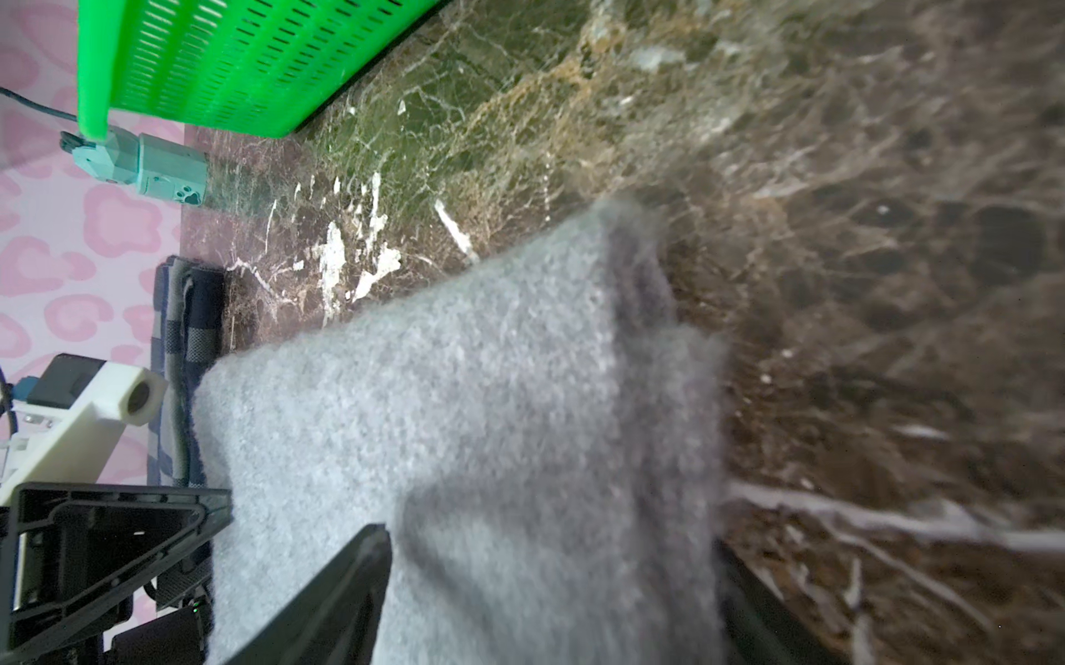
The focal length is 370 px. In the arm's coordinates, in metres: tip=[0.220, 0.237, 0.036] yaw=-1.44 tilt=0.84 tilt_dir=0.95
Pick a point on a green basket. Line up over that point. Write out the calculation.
Green basket: pixel (238, 65)
Going straight down, the gripper lands at: (587, 512)
Gap right in the picture ≈ -0.153 m
Gap up in the picture ≈ 0.176 m
Picture right, in the arm's axes = (cos(yaw), sin(yaw)) = (cos(-1.44), sin(-1.44)) = (0.130, -0.991)
Picture up, in the arm's axes = (-sin(yaw), cos(yaw)) = (0.991, 0.130)
Move = gap right × picture right + gap up × picture up = -0.153 × (0.130, -0.991) + 0.176 × (0.991, 0.130) = (0.155, 0.175) m
New position = tip + move = (0.220, 0.237) + (0.155, 0.175) = (0.375, 0.412) m
Length of the move = √(0.155² + 0.175²) = 0.234 m
Lined up to begin with (within 0.02 m)? 0.234 ≥ 0.02, so no
